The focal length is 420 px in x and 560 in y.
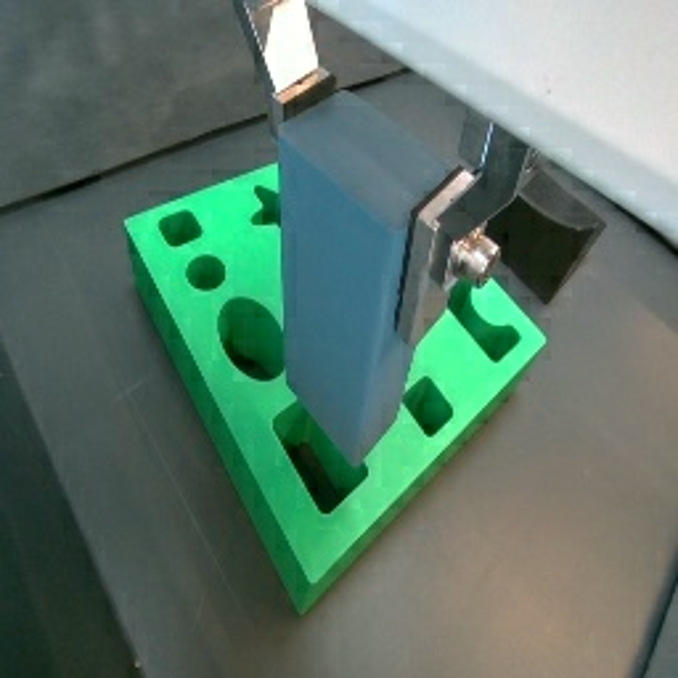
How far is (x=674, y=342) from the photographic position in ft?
1.39

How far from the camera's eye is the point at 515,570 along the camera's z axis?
0.906ft

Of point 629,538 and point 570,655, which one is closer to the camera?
point 570,655

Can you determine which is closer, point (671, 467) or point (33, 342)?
point (33, 342)

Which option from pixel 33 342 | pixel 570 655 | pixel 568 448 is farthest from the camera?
pixel 568 448

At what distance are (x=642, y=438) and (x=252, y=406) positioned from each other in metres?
0.33

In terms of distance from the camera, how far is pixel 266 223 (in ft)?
1.18

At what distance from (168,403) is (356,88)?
428 millimetres

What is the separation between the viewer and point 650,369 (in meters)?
0.40

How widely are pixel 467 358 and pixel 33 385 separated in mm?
298

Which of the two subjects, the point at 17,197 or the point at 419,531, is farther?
the point at 17,197

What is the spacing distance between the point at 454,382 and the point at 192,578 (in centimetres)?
18.7

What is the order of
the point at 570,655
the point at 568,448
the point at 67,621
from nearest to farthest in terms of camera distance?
the point at 67,621, the point at 570,655, the point at 568,448

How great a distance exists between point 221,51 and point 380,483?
0.39m

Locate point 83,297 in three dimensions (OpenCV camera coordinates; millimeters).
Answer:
(-192, -26, 319)

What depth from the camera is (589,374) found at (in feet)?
1.25

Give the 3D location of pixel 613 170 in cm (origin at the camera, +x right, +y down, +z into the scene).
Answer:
(4.4, -2.0, 6.4)

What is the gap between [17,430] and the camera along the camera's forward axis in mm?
258

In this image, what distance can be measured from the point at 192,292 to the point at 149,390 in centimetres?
6.4

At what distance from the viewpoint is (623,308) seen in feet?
1.44

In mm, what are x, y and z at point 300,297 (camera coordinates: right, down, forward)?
(-11, -12, 152)

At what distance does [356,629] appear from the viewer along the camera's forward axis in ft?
0.79

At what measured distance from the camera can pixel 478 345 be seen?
300 mm
